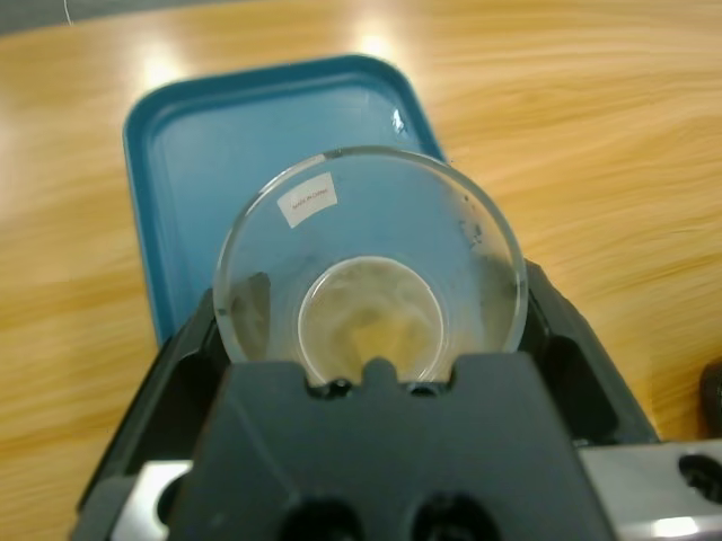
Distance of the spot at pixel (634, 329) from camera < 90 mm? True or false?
False
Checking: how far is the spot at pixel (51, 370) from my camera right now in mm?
153
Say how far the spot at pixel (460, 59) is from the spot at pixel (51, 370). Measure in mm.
308
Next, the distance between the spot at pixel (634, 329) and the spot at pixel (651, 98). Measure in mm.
192
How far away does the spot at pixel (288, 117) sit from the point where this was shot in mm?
207
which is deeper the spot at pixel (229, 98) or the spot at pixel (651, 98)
spot at pixel (651, 98)
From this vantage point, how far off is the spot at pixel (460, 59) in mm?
240
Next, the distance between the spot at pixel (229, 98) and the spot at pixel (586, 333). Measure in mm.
225
